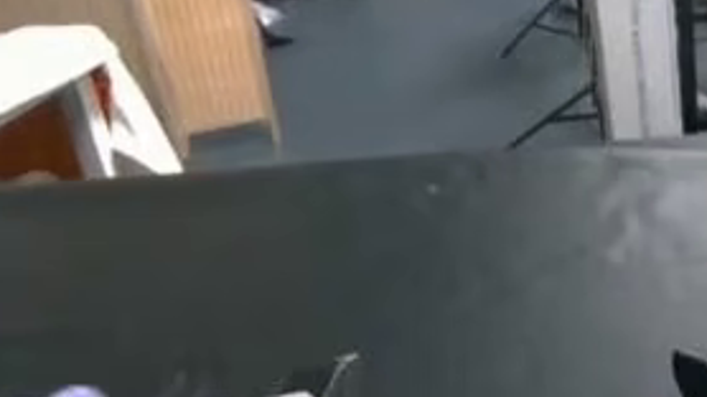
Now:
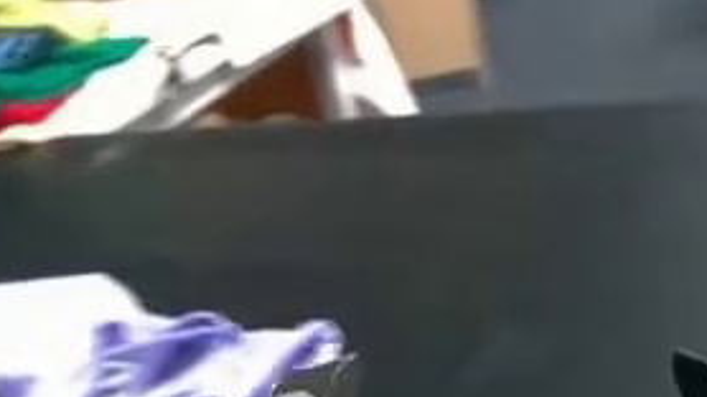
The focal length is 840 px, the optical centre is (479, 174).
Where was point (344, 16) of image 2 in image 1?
[99, 71]
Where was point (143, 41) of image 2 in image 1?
out of view
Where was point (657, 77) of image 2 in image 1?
[442, 127]
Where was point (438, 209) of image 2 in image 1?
[139, 270]
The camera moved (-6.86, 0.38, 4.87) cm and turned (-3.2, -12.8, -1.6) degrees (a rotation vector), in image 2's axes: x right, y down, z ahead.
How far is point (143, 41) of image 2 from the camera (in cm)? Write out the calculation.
In image 1: out of view, so can't triangulate
Depth by eye ~ 106.5 cm
